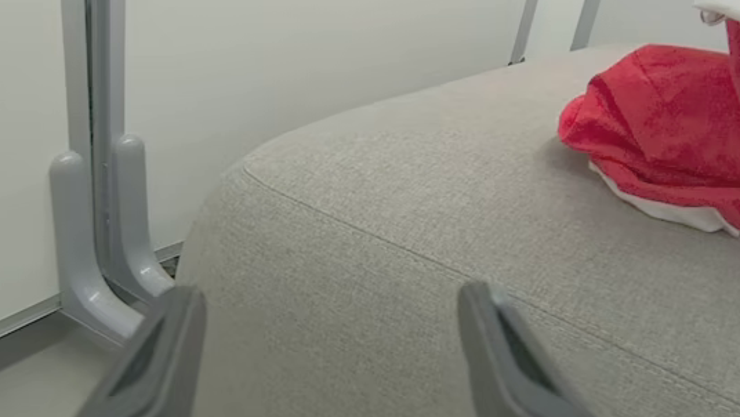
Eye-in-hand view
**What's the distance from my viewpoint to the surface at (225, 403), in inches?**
19.1

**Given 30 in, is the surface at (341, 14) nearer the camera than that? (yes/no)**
No

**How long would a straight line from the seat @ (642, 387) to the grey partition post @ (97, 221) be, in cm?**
61.4

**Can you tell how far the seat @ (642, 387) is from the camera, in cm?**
32.4

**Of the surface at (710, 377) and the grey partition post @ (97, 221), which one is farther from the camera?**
grey partition post @ (97, 221)

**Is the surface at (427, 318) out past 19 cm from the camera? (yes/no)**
Yes

